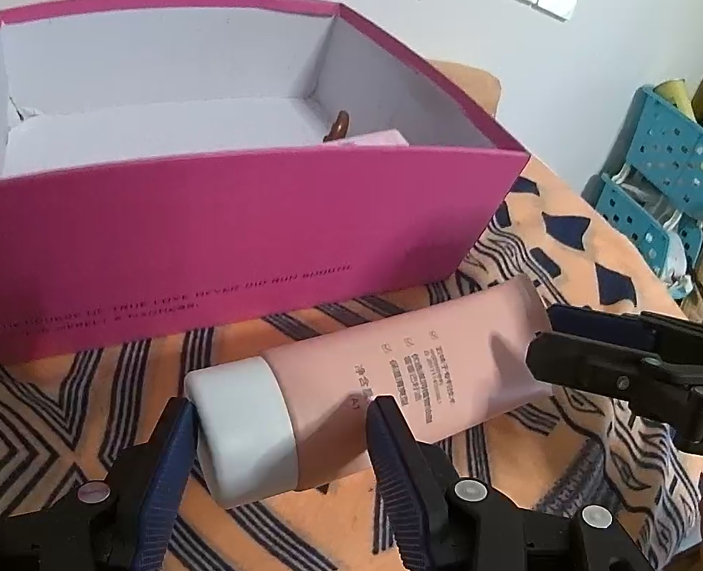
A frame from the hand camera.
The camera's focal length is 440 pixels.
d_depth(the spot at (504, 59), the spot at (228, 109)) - 159 mm
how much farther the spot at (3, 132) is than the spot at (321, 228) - 44 mm
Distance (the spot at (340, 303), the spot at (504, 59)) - 458 mm
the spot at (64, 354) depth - 176 mm
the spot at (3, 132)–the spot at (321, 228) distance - 260 mm
